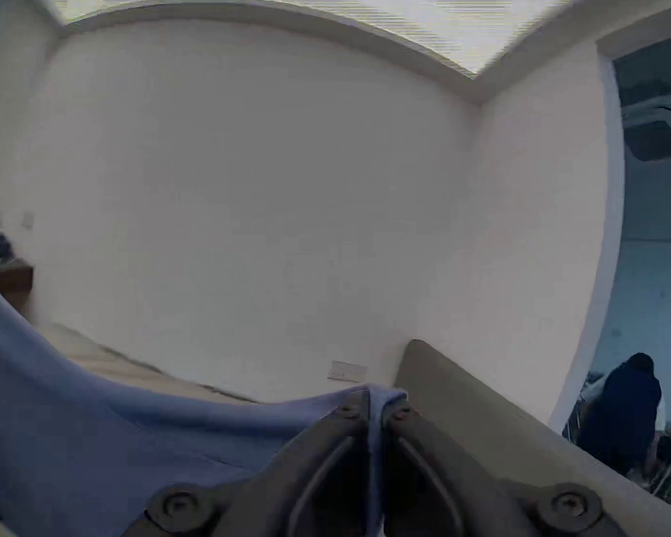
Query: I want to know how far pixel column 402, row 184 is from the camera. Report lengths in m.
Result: Pixel column 402, row 184 sits about 1.226 meters away.
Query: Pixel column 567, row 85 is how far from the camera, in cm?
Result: Depth: 59.5 centimeters.
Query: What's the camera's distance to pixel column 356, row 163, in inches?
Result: I'd say 47.1 inches.
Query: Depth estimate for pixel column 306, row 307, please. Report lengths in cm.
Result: Approximately 120.5 centimeters.
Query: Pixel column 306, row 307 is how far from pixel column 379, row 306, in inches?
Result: Roughly 13.4 inches.
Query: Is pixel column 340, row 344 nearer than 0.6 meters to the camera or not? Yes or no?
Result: no
